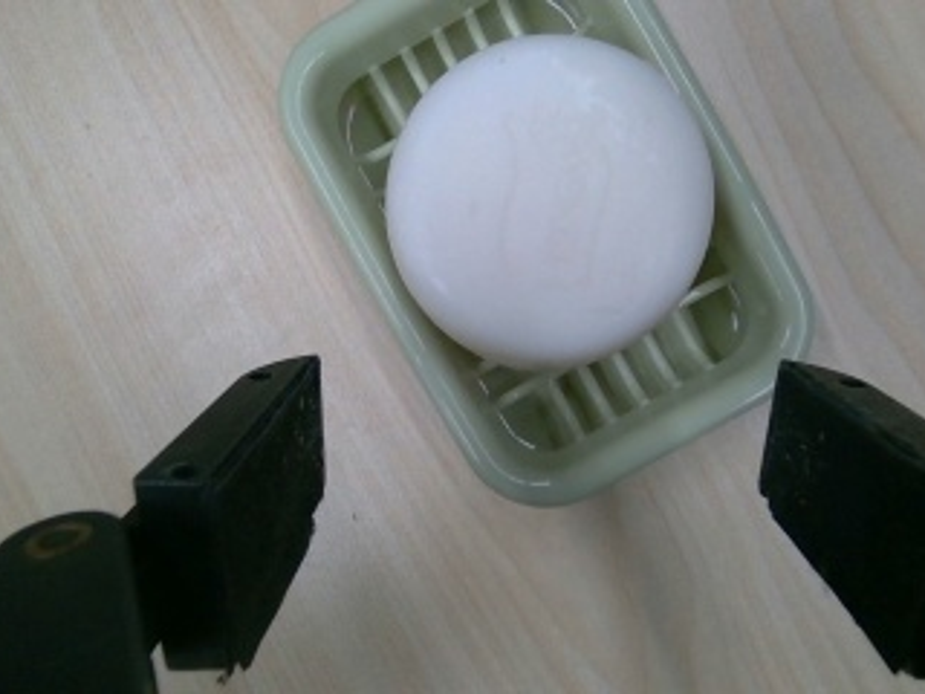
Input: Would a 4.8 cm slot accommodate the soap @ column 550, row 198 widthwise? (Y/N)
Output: N.
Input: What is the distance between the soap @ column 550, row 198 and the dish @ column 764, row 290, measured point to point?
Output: Best guess: 6.2 cm.
